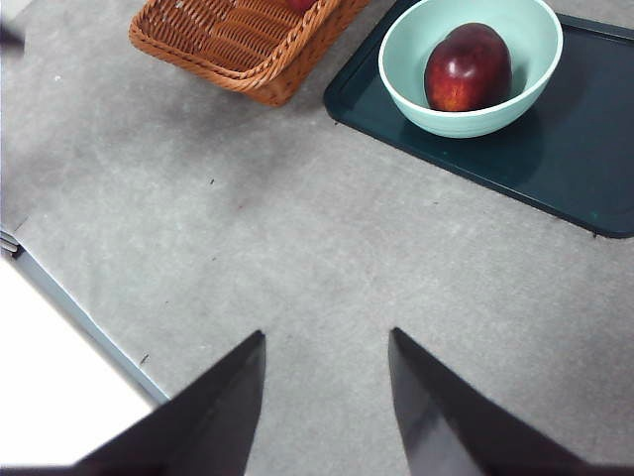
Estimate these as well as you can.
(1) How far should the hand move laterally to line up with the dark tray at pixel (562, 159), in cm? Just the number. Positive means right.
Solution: 16.5
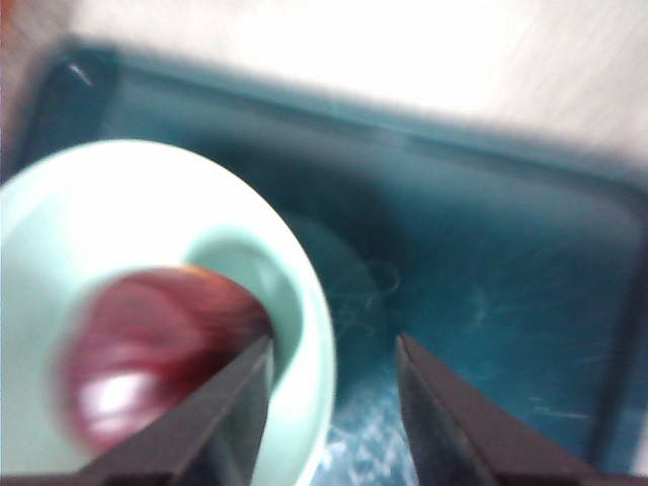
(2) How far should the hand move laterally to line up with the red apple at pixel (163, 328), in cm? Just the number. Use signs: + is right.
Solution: -5.0
